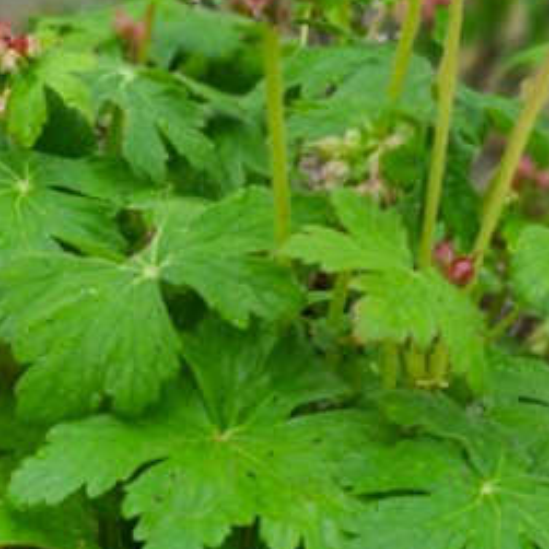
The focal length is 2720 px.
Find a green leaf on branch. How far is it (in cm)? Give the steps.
Location: (213, 453)
Edge pixels: (16, 493), (357, 423)
Span in the image = √((357 - 16)² + (493 - 423)²) = 348 px
Real span ≈ 8.4 cm
Depth = focal length · real span / span in the image = 2720 · 8.4 / 348 = 65.7 cm
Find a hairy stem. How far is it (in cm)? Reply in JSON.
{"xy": [445, 101], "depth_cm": 69.7}
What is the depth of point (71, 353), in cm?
66.6
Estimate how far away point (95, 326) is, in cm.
66.5
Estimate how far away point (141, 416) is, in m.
0.672
